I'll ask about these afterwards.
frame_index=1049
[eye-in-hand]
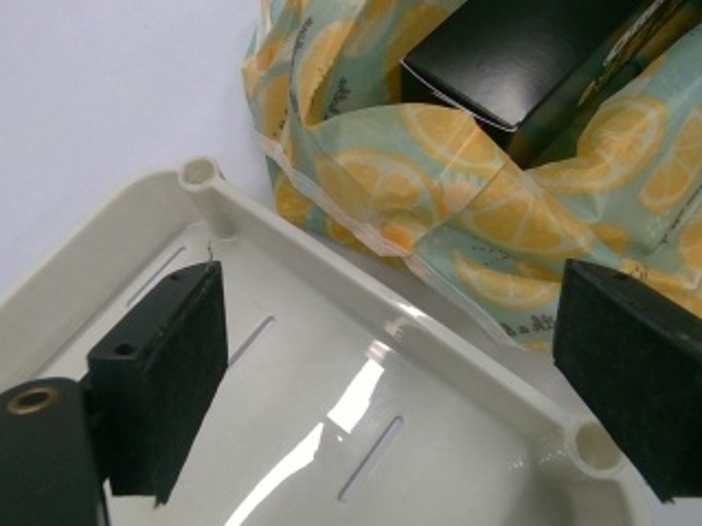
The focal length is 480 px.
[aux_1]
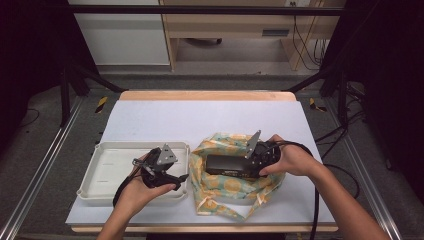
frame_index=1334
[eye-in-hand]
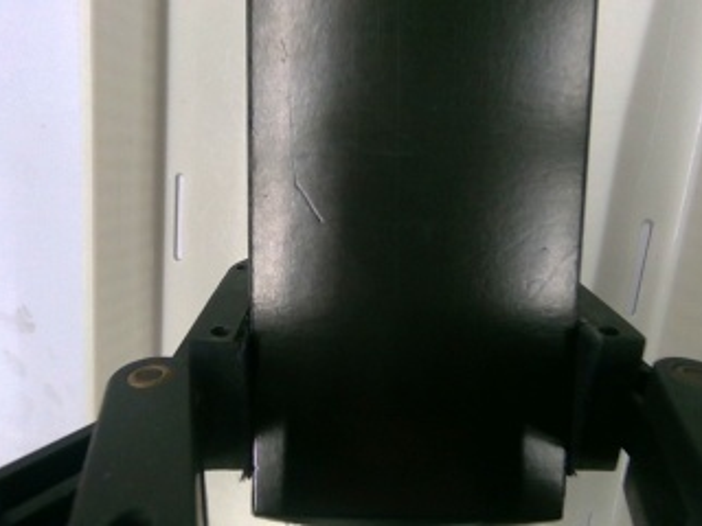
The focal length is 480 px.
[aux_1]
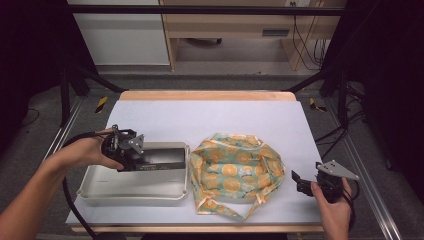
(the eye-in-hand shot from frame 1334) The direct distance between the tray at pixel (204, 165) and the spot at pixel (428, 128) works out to 13.3 centimetres.
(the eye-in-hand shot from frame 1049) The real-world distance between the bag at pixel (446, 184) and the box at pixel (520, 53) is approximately 6.9 centimetres.
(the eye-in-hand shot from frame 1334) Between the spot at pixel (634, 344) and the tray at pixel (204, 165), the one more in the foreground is the spot at pixel (634, 344).
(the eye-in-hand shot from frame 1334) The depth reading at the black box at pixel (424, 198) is 7.3 centimetres.
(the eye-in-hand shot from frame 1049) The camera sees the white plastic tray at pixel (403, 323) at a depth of 15.7 centimetres.
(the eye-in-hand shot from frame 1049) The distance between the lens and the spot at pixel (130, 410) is 6.6 centimetres.
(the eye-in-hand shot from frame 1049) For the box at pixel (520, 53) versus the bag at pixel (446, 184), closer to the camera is the bag.
